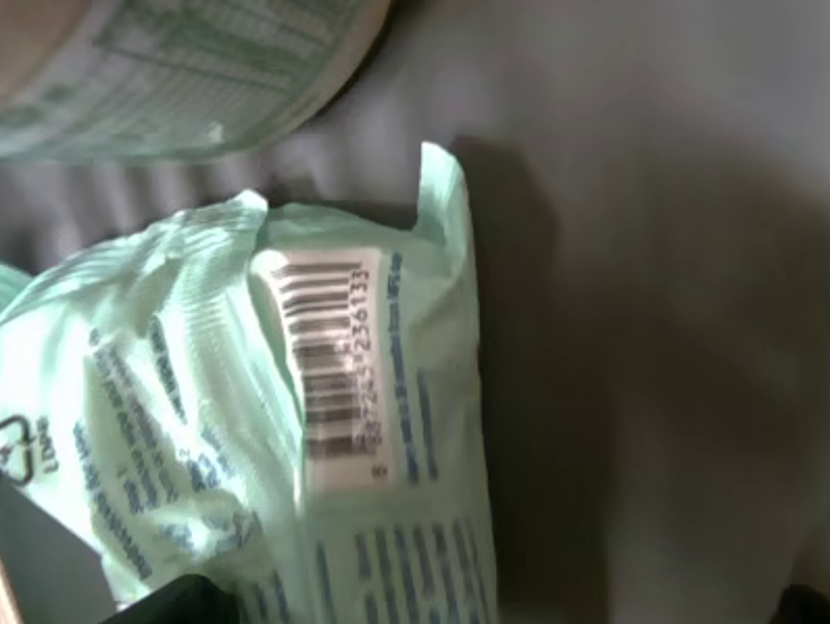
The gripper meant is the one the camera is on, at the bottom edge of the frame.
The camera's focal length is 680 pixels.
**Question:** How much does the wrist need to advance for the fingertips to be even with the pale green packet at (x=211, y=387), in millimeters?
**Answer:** 6mm

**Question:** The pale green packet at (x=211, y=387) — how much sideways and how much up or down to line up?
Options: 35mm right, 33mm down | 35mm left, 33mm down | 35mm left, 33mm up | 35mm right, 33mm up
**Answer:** 35mm left, 33mm up

